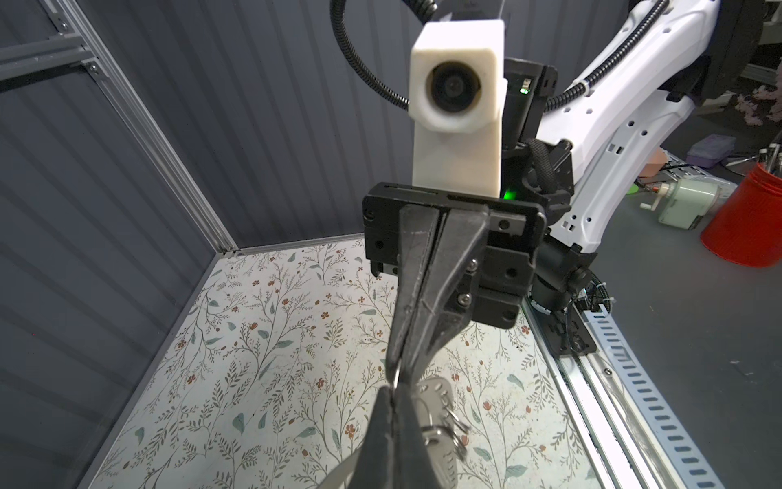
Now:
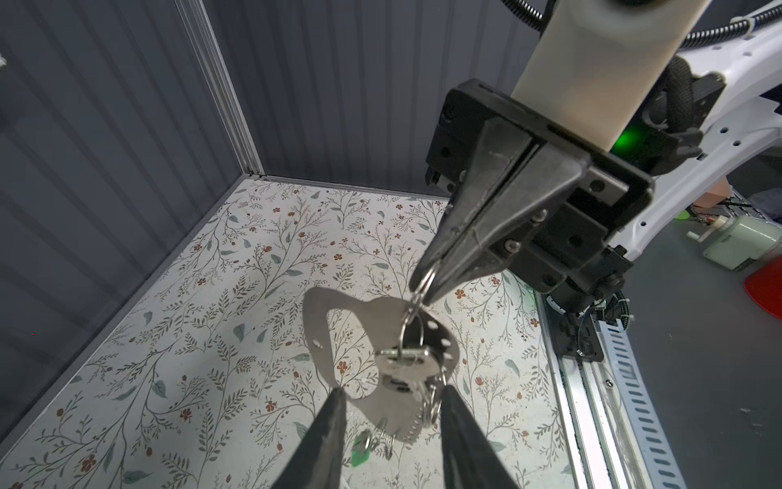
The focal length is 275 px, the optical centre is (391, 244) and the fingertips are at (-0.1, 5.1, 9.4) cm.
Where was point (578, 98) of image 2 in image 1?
[458, 170]
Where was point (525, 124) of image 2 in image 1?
[429, 202]
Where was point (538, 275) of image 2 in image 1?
[498, 314]
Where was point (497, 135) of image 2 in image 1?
[412, 217]
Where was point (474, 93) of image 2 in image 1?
[383, 193]
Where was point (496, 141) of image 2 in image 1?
[413, 222]
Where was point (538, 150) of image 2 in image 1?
[447, 217]
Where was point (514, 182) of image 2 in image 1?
[439, 248]
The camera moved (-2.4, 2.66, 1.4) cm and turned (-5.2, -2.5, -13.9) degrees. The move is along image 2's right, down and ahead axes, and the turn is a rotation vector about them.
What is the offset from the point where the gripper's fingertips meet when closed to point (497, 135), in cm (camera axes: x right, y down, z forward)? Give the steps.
Same point in image 1: (412, 217)
Lens distortion: small
Corrected for the turn = (412, 217) rotated by (5.2, 2.5, 13.9) degrees = (433, 199)
Disparity in x = 433 - 497 = -64 px
Pixels from centre = 433 - 391 = 42 px
Depth = (focal length * move right - pixels from centre * move ahead) / disparity = (275 * (-2.4) - 42 * 1.4) / (-64) = (-660 - 58.8) / (-64) = -718.8 / (-64) = 11.2 cm
Right of the camera: about 4.3 cm
Down from the camera: about -4.2 cm
From the fingertips = (right, down, depth) - fingertips = (4.3, -4.2, 11.2) - (-0.1, 5.1, 9.4) = (4.4, -9.3, 1.8) cm
Between the fingers? no
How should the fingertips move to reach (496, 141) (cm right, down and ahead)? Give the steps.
Same point in image 1: (413, 222)
Lens distortion: small
Corrected for the turn = (413, 222) rotated by (5.2, 2.5, 13.9) degrees = (433, 204)
Disparity in x = 433 - 496 = -63 px
Pixels from centre = 433 - 391 = 42 px
Depth = (focal length * move right - pixels from centre * move ahead) / disparity = (275 * (-2.4) - 42 * 1.4) / (-63) = (-660 - 58.8) / (-63) = -718.8 / (-63) = 11.4 cm
Right of the camera: about 4.4 cm
Down from the camera: about -4.0 cm
From the fingertips = (right, down, depth) - fingertips = (4.4, -4.0, 11.4) - (-0.1, 5.1, 9.4) = (4.5, -9.1, 2.0) cm
Between the fingers? no
